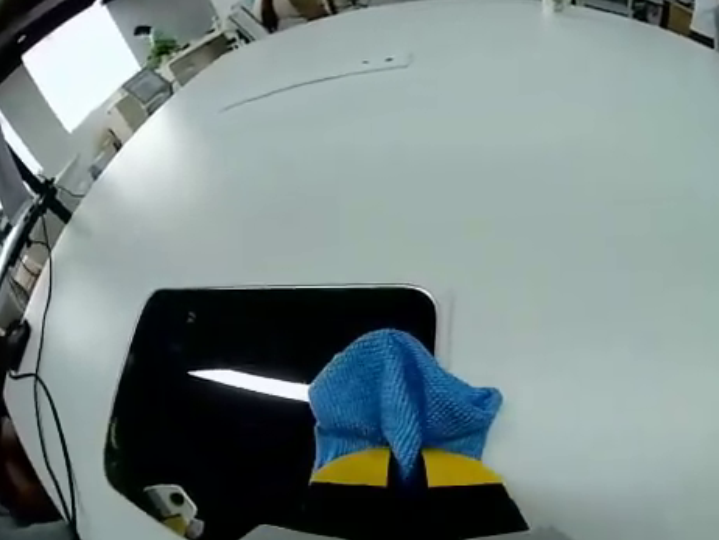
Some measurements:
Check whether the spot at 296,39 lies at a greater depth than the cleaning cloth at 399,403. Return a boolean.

True

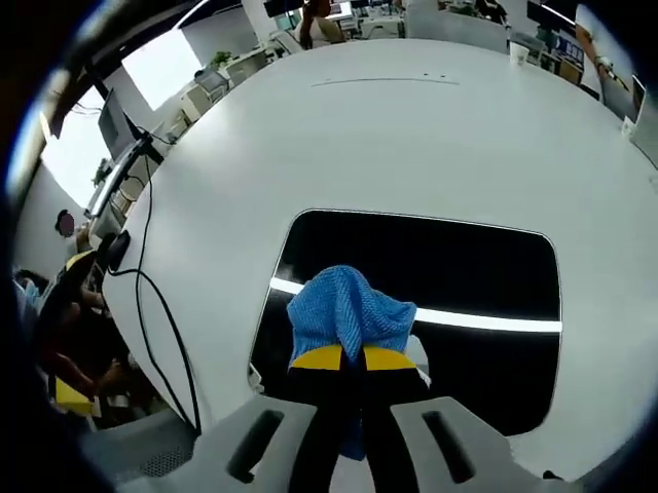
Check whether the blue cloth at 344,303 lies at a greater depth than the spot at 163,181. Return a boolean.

False

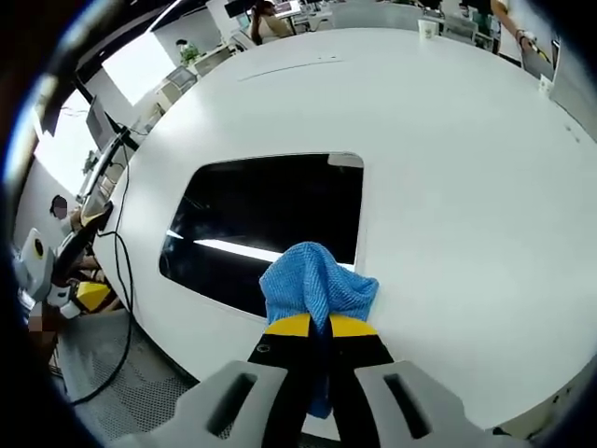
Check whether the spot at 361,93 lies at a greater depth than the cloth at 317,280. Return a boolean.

True

